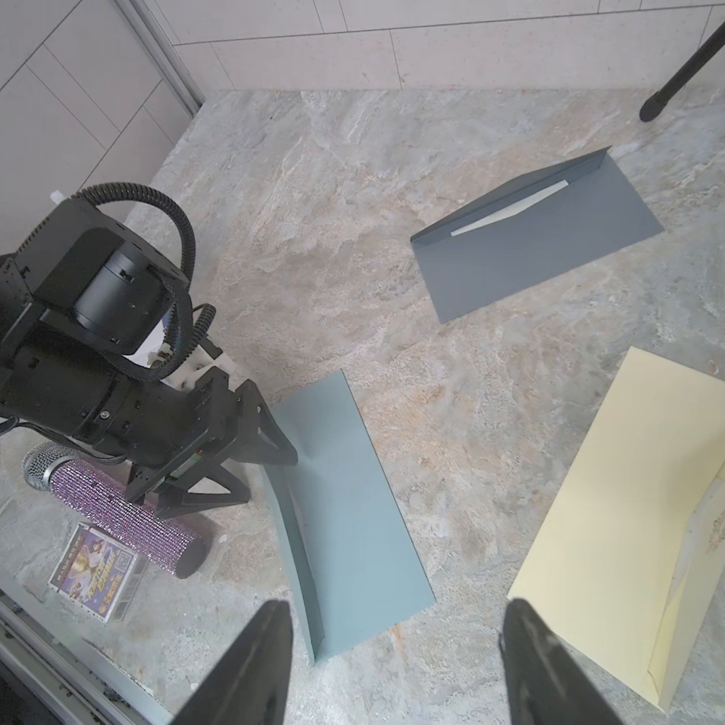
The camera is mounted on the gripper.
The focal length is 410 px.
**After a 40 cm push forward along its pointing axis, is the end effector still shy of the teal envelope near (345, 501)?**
no

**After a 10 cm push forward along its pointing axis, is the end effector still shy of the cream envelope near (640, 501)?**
yes

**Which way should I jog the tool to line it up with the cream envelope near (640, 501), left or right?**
right

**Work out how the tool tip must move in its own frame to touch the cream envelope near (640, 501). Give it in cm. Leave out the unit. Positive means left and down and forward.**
(-18.5, 12.2, 17.6)

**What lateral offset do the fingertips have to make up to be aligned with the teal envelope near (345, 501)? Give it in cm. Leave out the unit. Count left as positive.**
4.5

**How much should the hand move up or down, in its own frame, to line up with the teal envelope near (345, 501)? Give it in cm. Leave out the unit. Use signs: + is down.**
16.6

